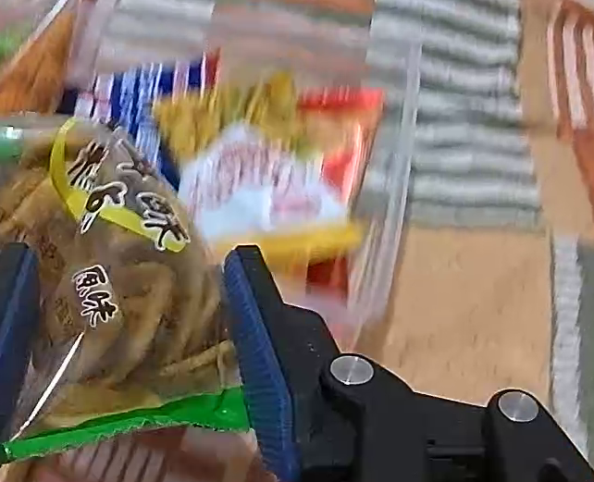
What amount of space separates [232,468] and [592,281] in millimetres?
189

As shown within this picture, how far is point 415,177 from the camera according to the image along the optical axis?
1.017ft

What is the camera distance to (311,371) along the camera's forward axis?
0.288ft

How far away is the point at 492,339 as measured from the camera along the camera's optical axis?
243 millimetres

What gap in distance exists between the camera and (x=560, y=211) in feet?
0.950

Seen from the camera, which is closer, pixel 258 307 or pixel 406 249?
pixel 258 307

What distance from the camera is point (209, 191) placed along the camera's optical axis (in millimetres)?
201

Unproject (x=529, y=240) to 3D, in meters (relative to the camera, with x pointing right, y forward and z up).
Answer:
(0.120, 0.276, -0.005)

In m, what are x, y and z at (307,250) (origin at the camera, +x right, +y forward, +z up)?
(0.004, 0.203, -0.003)

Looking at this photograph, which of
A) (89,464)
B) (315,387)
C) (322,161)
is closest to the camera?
(315,387)

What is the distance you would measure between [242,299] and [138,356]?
0.137 ft

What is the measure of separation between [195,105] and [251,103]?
23mm

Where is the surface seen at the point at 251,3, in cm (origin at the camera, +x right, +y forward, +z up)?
(-2.9, 40.1, 17.5)

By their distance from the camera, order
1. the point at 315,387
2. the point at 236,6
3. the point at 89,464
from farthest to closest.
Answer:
1. the point at 236,6
2. the point at 89,464
3. the point at 315,387

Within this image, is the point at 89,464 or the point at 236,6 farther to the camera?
the point at 236,6

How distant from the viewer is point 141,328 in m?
0.133

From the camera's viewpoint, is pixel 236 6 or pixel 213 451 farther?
pixel 236 6

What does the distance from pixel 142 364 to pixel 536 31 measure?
411mm

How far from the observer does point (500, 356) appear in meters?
0.238

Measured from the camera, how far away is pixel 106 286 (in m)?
0.137

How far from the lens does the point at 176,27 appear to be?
397mm

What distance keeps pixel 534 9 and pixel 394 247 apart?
271 mm
